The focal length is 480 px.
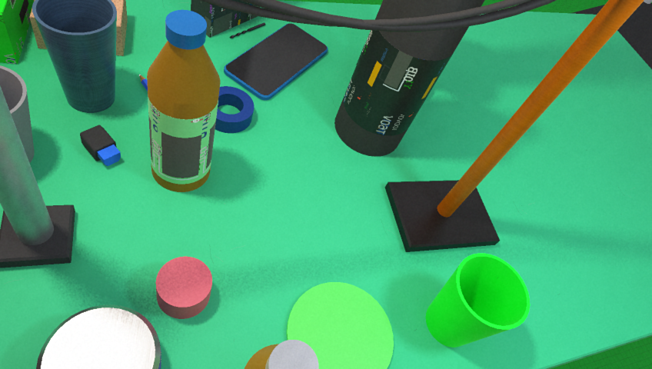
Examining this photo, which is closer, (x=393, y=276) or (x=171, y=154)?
(x=171, y=154)

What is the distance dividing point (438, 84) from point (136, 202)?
45.4 centimetres

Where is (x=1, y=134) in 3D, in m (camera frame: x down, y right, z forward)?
(-0.031, -0.205, 0.305)

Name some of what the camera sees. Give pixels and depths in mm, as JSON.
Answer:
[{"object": "cup", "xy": [81, 52], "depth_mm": 447}, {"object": "cylinder", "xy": [184, 287], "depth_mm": 411}, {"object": "bottle", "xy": [182, 104], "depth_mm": 393}]

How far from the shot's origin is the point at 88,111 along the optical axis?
51.8 cm

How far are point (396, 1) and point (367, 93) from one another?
0.107 m

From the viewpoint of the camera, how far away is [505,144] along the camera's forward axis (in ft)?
1.465

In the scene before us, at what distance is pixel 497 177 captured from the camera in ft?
2.064

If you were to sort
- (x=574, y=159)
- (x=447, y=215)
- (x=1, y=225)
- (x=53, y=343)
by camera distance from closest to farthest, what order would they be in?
1. (x=53, y=343)
2. (x=1, y=225)
3. (x=447, y=215)
4. (x=574, y=159)

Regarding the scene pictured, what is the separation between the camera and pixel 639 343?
4.219ft

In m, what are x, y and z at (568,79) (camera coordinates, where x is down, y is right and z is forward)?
(-0.083, 0.192, 0.381)

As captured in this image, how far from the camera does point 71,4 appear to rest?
471 millimetres

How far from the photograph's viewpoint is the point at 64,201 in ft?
1.499

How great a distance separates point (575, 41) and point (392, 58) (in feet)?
0.552

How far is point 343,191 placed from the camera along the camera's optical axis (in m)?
0.550

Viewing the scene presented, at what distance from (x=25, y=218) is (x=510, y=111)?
2.056ft

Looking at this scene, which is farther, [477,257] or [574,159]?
[574,159]

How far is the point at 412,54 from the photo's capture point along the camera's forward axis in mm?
467
